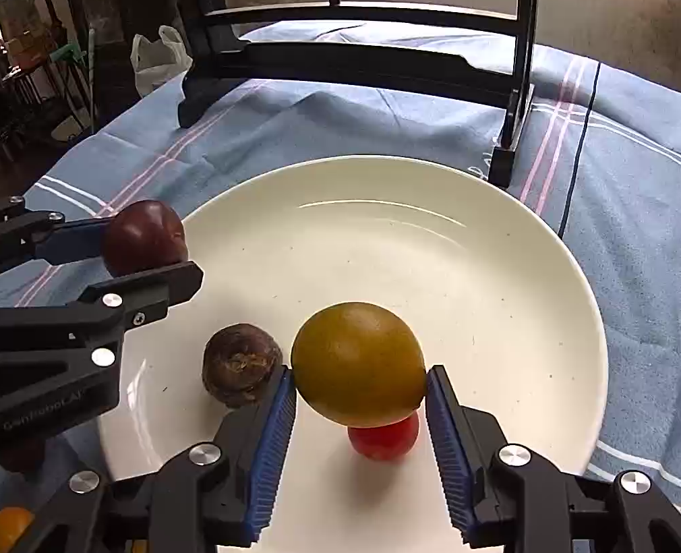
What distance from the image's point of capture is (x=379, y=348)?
10.9 centimetres

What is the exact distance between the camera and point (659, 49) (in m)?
0.61

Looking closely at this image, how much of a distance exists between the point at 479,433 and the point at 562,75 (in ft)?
1.48

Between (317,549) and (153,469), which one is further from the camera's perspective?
(153,469)

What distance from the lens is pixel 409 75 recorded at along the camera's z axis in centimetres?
33.4

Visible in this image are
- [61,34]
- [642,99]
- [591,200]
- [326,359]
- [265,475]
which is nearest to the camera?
[265,475]

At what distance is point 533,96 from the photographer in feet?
1.19

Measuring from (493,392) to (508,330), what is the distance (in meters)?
0.04

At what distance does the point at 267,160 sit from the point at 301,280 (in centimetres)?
14.6

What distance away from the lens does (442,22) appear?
0.926 ft

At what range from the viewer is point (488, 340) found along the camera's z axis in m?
0.20

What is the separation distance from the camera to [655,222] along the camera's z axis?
0.24m

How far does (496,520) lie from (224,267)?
22.4 centimetres

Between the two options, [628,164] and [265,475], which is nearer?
[265,475]

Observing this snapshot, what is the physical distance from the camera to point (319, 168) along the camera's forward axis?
0.27 m

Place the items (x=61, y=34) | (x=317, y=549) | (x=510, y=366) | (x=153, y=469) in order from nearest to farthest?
(x=317, y=549) → (x=153, y=469) → (x=510, y=366) → (x=61, y=34)

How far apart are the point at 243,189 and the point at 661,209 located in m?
0.31

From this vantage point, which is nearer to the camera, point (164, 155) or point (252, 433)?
point (252, 433)

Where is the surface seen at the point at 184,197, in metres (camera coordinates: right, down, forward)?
(-0.128, -0.064, 0.319)

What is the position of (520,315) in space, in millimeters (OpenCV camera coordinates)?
(95, 21, 204)

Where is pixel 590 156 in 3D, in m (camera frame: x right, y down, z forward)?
(0.212, -0.102, 0.297)

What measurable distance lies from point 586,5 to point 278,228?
90.6 cm

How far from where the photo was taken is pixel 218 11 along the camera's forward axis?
376 mm
